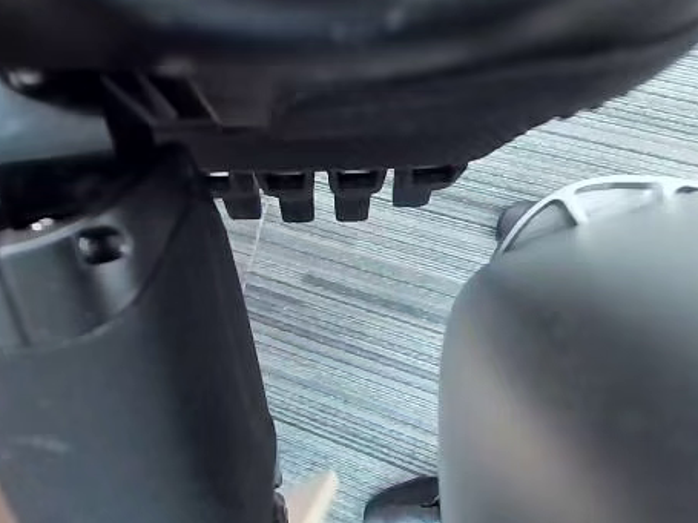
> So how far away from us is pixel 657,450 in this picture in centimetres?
About 12.1 cm
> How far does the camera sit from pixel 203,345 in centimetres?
About 5.8 cm
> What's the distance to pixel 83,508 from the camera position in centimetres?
About 5.4 cm
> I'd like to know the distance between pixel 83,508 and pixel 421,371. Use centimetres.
About 53.9 cm
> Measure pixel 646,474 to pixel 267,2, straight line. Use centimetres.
About 13.6 cm
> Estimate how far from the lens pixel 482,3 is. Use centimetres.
About 4.6 cm
